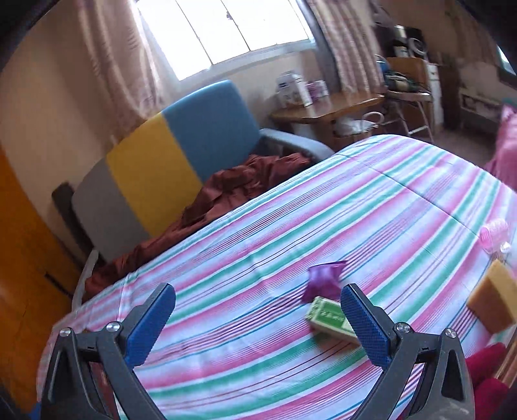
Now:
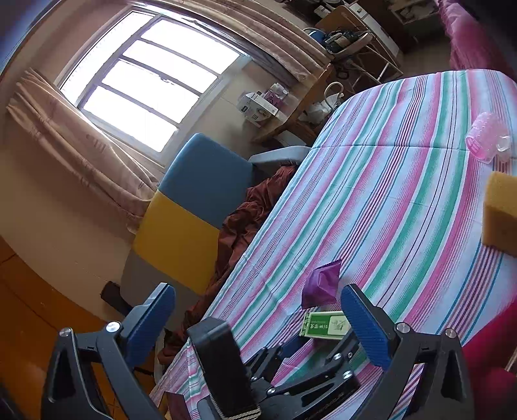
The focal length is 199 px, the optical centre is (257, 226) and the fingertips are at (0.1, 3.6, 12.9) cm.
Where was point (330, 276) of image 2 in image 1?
[336, 274]
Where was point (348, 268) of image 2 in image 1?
[352, 275]
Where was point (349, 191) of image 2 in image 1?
[369, 210]
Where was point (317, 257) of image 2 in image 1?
[321, 251]
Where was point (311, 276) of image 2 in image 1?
[318, 266]
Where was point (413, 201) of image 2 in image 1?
[424, 247]
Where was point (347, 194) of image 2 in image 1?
[366, 211]
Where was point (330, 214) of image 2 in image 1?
[344, 219]
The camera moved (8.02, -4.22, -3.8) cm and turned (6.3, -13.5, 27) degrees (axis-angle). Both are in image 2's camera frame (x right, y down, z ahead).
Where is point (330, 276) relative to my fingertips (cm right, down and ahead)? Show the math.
In image 1: (336, 274)
Lens distortion: small
With the camera's turn undone = (336, 274) rotated by (-6.3, 13.5, -27) degrees = (421, 245)
Disparity in x = 421 − 330 = 91 px
Pixels from centre = 421 − 257 = 164 px
Depth = (focal length × move right − pixels from centre × move ahead) ÷ disparity = (199 × 8.02 − 164 × (-3.8)) ÷ 91 = (1595.98 − (-623.2)) ÷ 91 = 2219.18 ÷ 91 = 24.4 cm
Right of the camera ≈ 9.6 cm
Down from the camera ≈ 6.5 cm
From the fingertips = (right, down, depth) − fingertips = (9.6, 6.5, 24.4) − (0.1, 3.6, 12.9) = (9.5, 2.9, 11.5) cm
Between the fingers? no
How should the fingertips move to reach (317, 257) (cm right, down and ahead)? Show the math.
In image 1: (321, 251)
Lens distortion: small
With the camera's turn undone = (321, 251) rotated by (-6.3, 13.5, -27) degrees = (388, 229)
Disparity in x = 388 − 317 = 71 px
Pixels from centre = 388 − 257 = 131 px
Depth = (focal length × move right − pixels from centre × move ahead) ÷ disparity = (199 × 8.02 − 131 × (-3.8)) ÷ 71 = (1595.98 − (-497.8)) ÷ 71 = 2093.78 ÷ 71 = 29.5 cm
Right of the camera ≈ 9.3 cm
Down from the camera ≈ 4.7 cm
From the fingertips = (right, down, depth) − fingertips = (9.3, 4.7, 29.5) − (0.1, 3.6, 12.9) = (9.2, 1.1, 16.6) cm
Between the fingers? no
